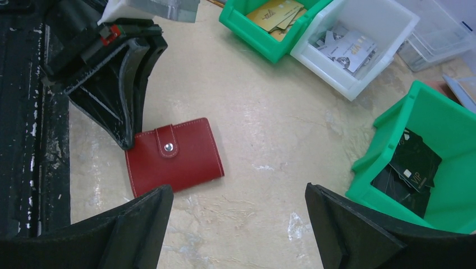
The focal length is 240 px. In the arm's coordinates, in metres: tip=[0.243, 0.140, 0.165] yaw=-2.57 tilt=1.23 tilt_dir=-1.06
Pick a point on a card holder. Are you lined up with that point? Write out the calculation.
Card holder: at (172, 158)
Where the gripper would land if it went straight down: (220, 212)
Gap right in the image ≈ -0.059 m
Gap up in the image ≈ 0.057 m
Image right, in the arm's axes = (cos(yaw), sin(yaw)) = (cos(-2.57), sin(-2.57)) = (-0.841, -0.541)
Image up, in the arm's axes = (-sin(yaw), cos(yaw)) = (0.541, -0.841)
Move = gap right × image right + gap up × image up = -0.059 × (-0.841, -0.541) + 0.057 × (0.541, -0.841) = (0.080, -0.016) m
New position = tip + move = (0.243, 0.140) + (0.080, -0.016) = (0.323, 0.124) m
Distance to move = √(0.080² + (-0.016)²) = 0.082 m
Lined up (within 0.02 m)? 0.082 ≥ 0.02, so no
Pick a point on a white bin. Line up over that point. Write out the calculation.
White bin: at (379, 18)
Where the gripper would land if it went straight down: (220, 212)
Gap right in the image ≈ 0.260 m
Gap up in the image ≈ 0.319 m
Image right, in the arm's axes = (cos(yaw), sin(yaw)) = (cos(-2.57), sin(-2.57)) = (-0.841, -0.541)
Image up, in the arm's axes = (-sin(yaw), cos(yaw)) = (0.541, -0.841)
Move = gap right × image right + gap up × image up = 0.260 × (-0.841, -0.541) + 0.319 × (0.541, -0.841) = (-0.046, -0.409) m
New position = tip + move = (0.243, 0.140) + (-0.046, -0.409) = (0.197, -0.269) m
Distance to move = √((-0.046)² + (-0.409)²) = 0.412 m
Already lined up (within 0.02 m)? 0.412 ≥ 0.02, so no
